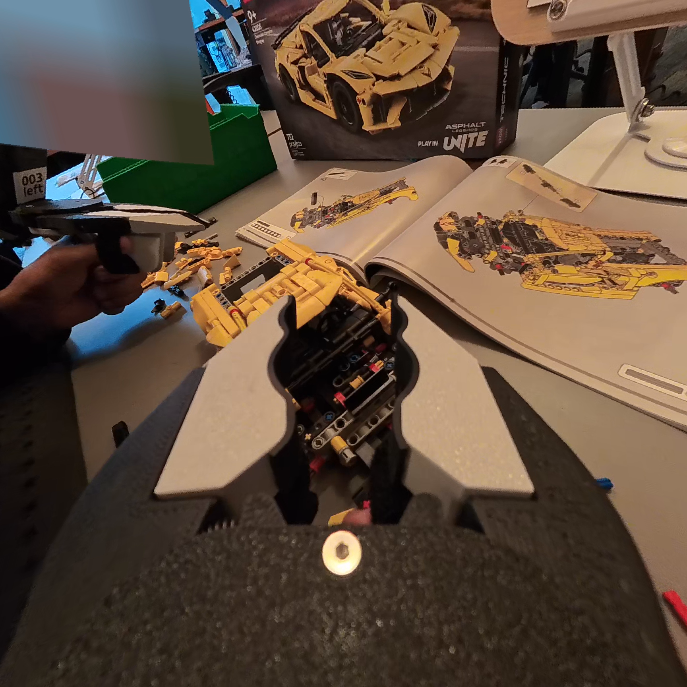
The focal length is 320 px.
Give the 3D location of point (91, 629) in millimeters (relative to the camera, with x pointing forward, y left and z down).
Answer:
(44, 33, 37)

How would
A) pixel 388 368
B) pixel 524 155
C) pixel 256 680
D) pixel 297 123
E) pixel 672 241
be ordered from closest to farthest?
pixel 256 680, pixel 388 368, pixel 672 241, pixel 524 155, pixel 297 123

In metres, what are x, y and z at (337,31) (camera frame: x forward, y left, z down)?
(0.391, 0.007, -0.396)

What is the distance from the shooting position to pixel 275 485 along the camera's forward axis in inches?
2.90

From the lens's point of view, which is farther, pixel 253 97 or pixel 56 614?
pixel 253 97

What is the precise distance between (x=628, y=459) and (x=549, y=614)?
0.158 m

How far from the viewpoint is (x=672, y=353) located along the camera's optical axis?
179 millimetres

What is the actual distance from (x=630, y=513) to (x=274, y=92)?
66.5 centimetres

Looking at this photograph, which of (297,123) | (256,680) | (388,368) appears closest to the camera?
(256,680)

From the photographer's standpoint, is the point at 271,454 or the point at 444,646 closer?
the point at 444,646

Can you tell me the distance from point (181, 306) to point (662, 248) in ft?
1.459

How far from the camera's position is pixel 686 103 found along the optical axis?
1.519 meters

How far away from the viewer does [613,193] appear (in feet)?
0.927

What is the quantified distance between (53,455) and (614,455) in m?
0.368

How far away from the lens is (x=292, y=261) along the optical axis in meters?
0.280

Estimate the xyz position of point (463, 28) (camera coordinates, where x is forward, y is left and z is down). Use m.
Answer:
(0.313, -0.122, -0.321)

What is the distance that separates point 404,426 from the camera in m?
0.076

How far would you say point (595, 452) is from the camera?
16.2 centimetres

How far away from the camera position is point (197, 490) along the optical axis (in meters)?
0.064

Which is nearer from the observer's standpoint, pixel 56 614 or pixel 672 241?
pixel 56 614

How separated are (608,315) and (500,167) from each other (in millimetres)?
178

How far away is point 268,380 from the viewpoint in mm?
89

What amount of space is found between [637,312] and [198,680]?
267 mm
